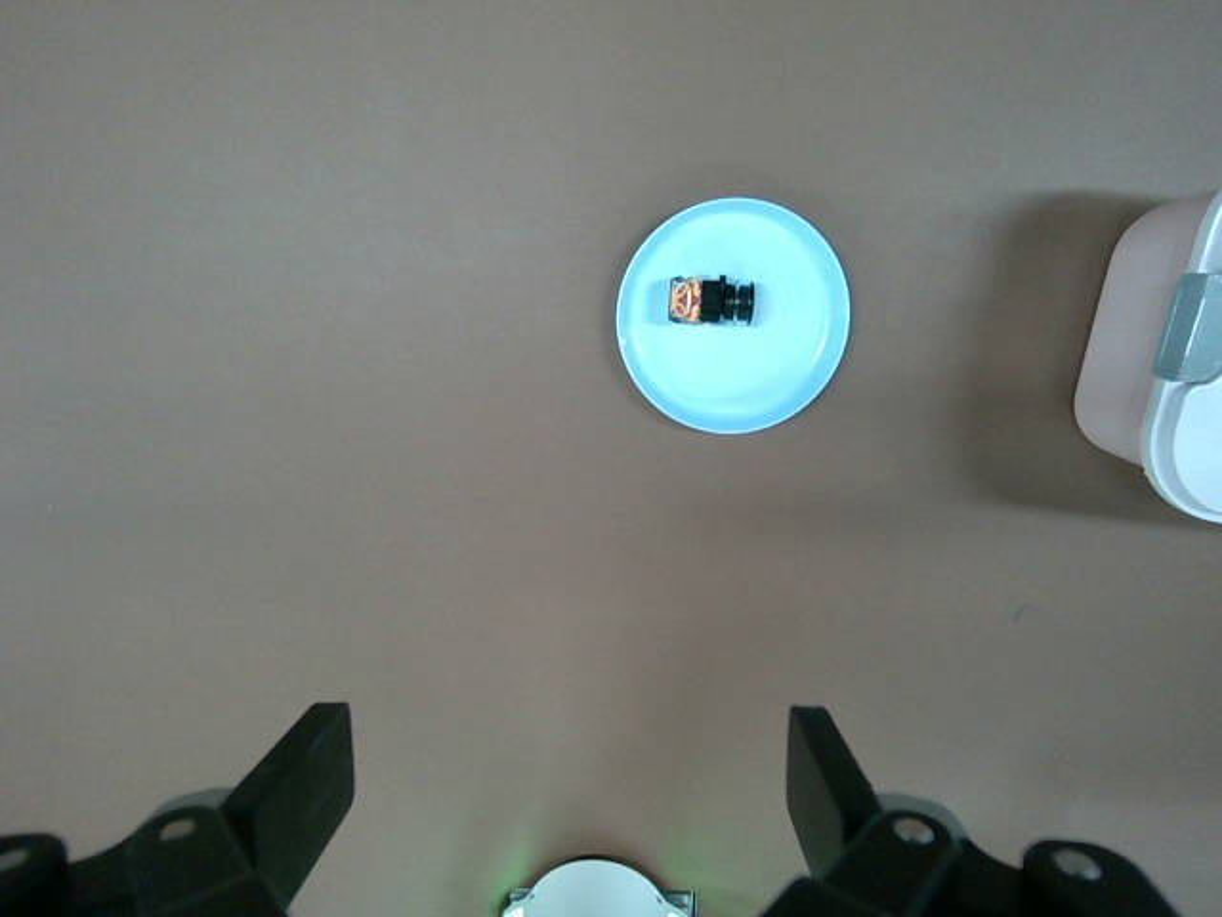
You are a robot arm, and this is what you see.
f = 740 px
Range to the light blue plate @ 715,377?
[A] 13.9 cm
[B] 130.1 cm
[C] 61.8 cm
[D] 29.3 cm
[C] 61.8 cm
Teleop here, how wide is the light blue plate @ 715,377 so I can set the jaws?
[A] 34.6 cm
[B] 18.5 cm
[B] 18.5 cm
